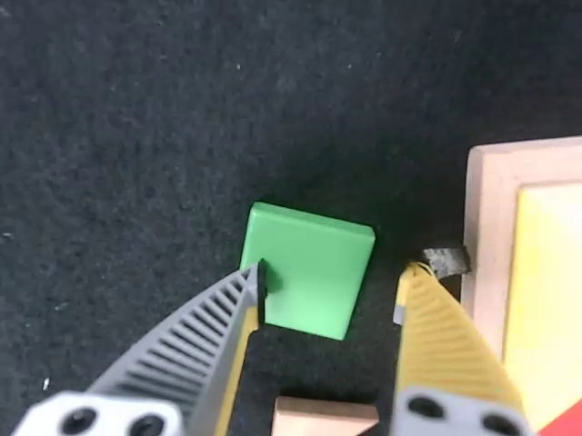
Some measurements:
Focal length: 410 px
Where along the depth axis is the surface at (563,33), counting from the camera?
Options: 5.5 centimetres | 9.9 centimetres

9.9 centimetres

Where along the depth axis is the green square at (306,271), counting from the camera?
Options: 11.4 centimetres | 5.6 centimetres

11.4 centimetres

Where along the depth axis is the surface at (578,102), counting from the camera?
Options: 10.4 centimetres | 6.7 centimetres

10.4 centimetres

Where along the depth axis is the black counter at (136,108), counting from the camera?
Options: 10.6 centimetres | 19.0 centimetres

10.6 centimetres

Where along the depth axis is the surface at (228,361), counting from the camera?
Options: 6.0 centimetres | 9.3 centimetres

9.3 centimetres

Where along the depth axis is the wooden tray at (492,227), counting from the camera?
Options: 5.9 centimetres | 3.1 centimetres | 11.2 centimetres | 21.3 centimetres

11.2 centimetres

